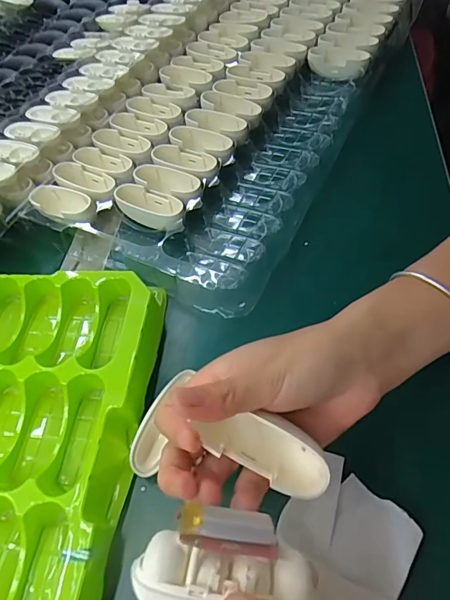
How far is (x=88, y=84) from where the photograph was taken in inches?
18.48

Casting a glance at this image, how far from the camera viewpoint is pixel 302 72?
19.13 inches

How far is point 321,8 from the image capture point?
21.63 inches

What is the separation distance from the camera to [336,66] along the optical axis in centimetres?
47.8

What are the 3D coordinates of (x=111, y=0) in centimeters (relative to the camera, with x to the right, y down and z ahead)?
(-16.3, -42.9, 59.1)

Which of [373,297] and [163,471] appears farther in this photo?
[373,297]

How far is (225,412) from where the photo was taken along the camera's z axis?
196 millimetres

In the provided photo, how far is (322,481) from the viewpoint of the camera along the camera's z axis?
0.683 ft

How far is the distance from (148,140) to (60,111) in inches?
4.14

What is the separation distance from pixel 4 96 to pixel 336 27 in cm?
40.5

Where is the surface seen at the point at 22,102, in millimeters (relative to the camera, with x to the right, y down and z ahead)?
(-226, -221, 471)

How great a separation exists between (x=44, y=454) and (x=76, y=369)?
0.057 m

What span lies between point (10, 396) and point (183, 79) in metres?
0.378

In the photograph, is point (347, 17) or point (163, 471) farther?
point (347, 17)

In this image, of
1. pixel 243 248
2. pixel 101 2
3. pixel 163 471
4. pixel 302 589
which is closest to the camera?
pixel 302 589

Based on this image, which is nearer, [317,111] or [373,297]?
[373,297]

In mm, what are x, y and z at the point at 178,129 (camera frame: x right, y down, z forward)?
(-47, -173, 430)

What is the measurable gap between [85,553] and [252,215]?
0.272m

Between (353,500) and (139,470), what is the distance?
0.124 metres

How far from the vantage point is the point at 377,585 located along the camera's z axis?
9.11 inches

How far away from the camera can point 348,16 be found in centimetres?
52.4

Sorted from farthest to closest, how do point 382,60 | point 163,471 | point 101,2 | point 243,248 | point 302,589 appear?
point 101,2, point 382,60, point 243,248, point 163,471, point 302,589

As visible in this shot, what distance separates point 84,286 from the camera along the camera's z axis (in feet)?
1.121
